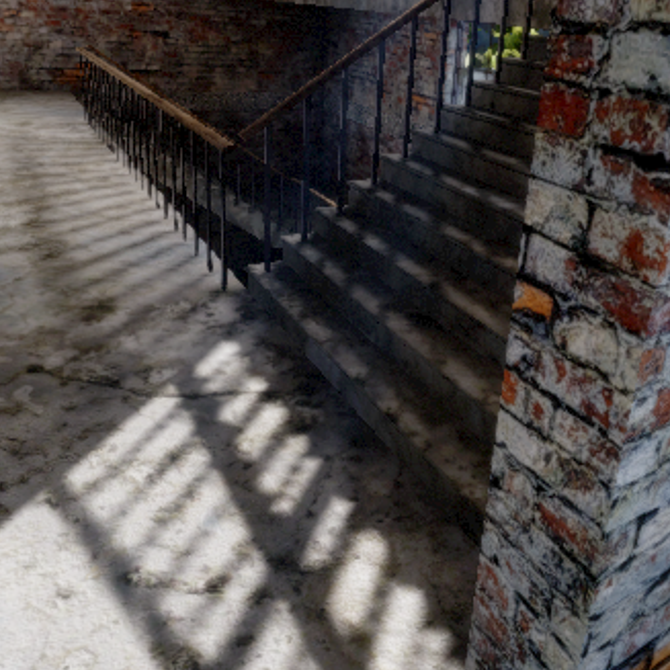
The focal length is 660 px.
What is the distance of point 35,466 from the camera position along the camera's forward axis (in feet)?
8.04

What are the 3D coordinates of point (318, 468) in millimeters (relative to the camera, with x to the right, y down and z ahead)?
(-38, 441, 2423)

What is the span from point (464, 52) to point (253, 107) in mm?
4219

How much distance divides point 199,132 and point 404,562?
2.51 m

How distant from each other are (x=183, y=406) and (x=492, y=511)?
159 cm

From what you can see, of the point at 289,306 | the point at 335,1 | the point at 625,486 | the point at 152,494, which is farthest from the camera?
the point at 335,1

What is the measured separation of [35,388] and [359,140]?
8434mm

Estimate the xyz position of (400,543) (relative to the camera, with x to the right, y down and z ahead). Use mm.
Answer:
(215, 614, 2115)

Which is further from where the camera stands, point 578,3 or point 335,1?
point 335,1

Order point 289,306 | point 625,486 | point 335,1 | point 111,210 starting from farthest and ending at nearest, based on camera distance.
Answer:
1. point 335,1
2. point 111,210
3. point 289,306
4. point 625,486

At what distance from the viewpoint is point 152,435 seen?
259 cm

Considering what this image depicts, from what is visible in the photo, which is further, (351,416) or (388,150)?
(388,150)

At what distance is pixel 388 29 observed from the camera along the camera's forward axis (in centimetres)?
320

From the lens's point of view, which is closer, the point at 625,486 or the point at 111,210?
the point at 625,486

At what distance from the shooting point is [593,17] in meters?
0.91

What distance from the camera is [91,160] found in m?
6.12

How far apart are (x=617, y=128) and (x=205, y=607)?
5.32 ft

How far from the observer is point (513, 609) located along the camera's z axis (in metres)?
1.45

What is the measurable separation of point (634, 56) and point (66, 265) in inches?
144

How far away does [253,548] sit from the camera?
2.12 metres

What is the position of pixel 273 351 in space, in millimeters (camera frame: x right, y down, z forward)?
(-262, 52, 3133)

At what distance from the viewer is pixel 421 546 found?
82.9 inches

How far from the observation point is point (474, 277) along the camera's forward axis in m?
2.81
